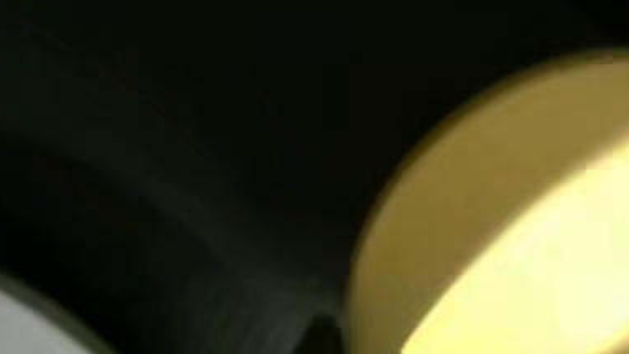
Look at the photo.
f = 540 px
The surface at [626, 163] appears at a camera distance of 13.0 cm.
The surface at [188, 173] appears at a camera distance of 13.5 cm.
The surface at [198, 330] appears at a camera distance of 14.5 cm.
